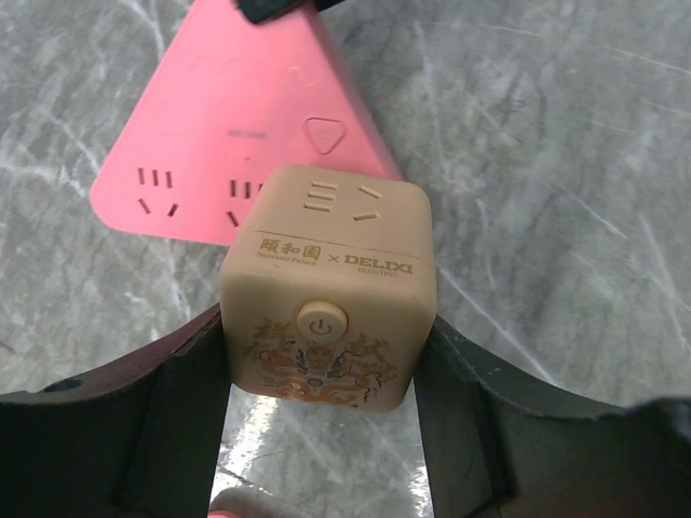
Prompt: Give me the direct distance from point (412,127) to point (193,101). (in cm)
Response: roughly 11.2 cm

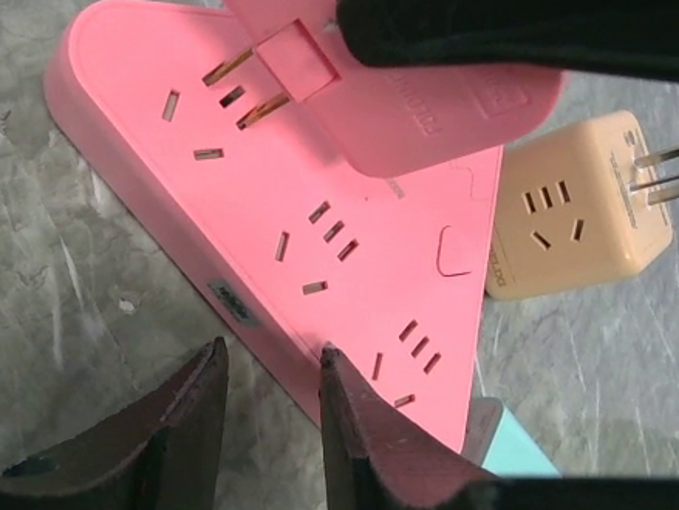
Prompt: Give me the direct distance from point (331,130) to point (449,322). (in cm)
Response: roughly 7.9 cm

